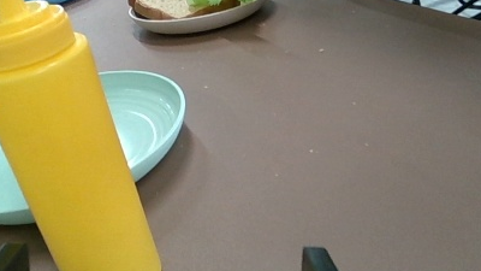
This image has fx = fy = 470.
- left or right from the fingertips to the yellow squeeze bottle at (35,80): left
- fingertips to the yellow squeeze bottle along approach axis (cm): 1.4
